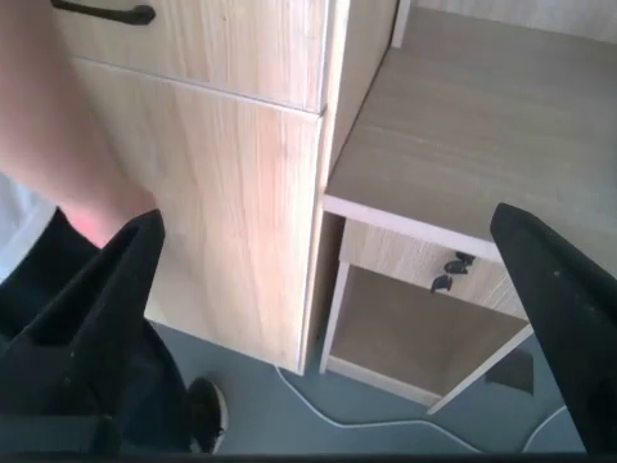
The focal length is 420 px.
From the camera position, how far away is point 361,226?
511mm

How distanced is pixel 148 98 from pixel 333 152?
0.663 feet

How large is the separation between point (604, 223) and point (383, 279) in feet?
1.96

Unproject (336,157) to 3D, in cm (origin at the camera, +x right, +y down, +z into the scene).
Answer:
(3.1, -8.3, 47.9)

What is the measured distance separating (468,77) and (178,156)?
0.43 m

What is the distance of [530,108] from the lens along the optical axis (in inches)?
23.38

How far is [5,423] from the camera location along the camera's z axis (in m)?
0.06

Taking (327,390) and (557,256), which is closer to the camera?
(557,256)

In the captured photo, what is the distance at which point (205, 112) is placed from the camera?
16.81 inches

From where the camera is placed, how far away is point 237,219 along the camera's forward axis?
558mm

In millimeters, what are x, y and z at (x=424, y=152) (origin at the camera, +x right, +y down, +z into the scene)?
(143, -97, 529)

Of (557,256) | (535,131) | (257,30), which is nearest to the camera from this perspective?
(557,256)

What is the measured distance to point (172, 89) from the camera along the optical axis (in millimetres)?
415

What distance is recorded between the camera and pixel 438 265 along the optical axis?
0.52 m

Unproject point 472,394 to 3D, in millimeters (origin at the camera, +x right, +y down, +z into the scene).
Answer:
(394, 392, 1029)

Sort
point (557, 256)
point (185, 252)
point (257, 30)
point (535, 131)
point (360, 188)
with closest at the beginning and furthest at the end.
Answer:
point (557, 256) → point (257, 30) → point (360, 188) → point (535, 131) → point (185, 252)

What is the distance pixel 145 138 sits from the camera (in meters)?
0.49

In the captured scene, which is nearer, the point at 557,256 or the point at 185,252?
the point at 557,256

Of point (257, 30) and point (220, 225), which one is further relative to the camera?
point (220, 225)

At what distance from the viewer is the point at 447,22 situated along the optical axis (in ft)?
2.39

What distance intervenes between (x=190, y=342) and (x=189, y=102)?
0.77m

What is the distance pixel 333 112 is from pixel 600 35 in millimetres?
586

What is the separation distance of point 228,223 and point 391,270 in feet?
0.75
